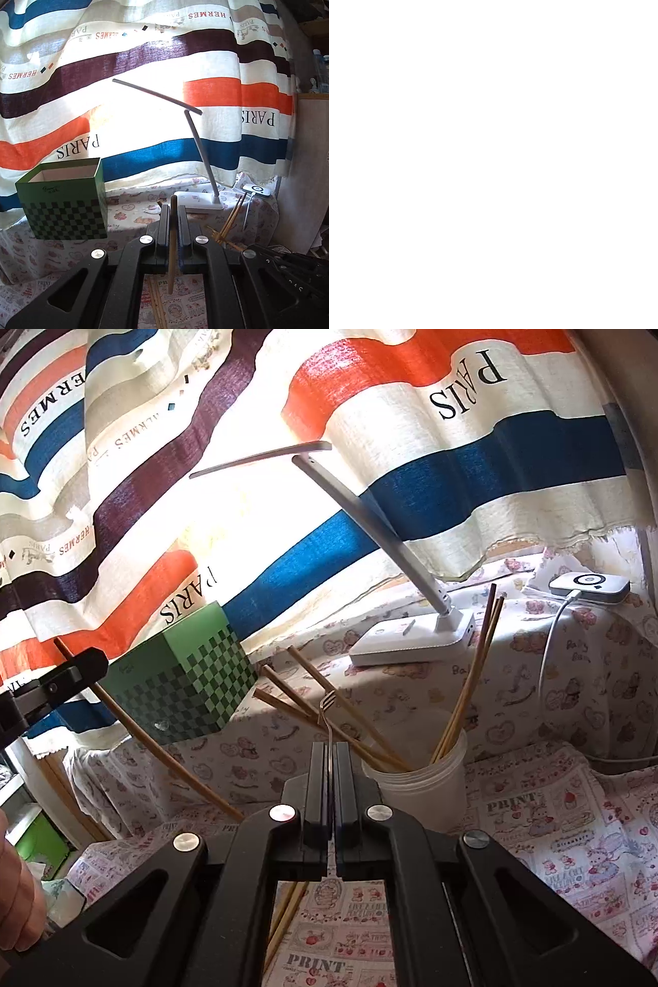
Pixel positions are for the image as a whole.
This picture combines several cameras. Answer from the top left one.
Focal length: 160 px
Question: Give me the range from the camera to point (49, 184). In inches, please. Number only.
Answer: 8.1

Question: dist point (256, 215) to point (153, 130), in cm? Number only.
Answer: 39.6

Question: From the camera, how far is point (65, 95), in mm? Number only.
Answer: 238

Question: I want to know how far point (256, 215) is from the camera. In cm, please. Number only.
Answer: 40.4

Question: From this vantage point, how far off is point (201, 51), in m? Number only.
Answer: 0.266

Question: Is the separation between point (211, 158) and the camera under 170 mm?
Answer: No

